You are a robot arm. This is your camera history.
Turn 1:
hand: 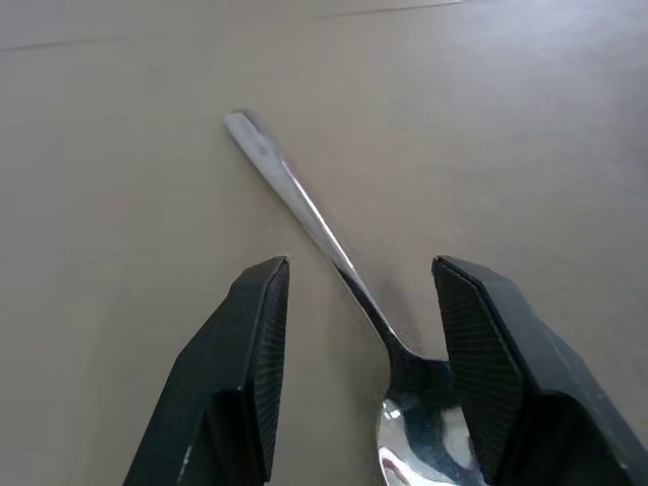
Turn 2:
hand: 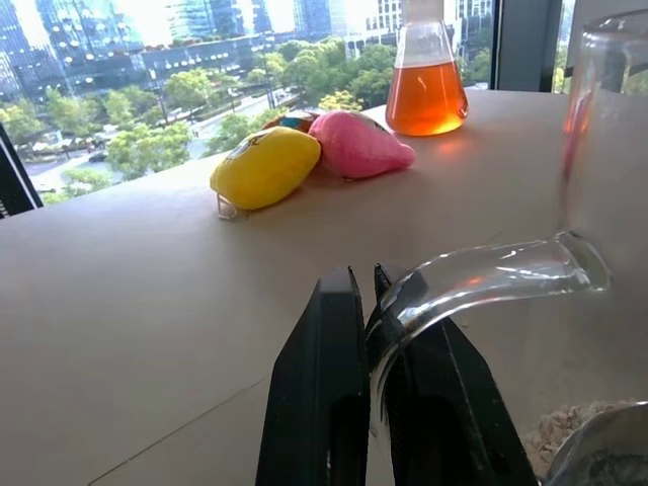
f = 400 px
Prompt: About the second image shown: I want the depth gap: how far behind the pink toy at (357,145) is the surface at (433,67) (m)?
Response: 0.090 metres

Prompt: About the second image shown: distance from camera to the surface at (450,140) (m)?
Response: 0.447 metres

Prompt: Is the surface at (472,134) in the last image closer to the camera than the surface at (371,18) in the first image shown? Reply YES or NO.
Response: NO

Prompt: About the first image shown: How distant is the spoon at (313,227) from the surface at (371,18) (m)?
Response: 0.116 metres

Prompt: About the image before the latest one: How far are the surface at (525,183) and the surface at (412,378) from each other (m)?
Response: 0.083 metres

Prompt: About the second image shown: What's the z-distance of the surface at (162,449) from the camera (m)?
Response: 0.148 metres

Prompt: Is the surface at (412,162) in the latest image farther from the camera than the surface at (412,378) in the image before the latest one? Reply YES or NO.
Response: YES

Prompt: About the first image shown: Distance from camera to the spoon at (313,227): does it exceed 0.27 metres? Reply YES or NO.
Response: NO

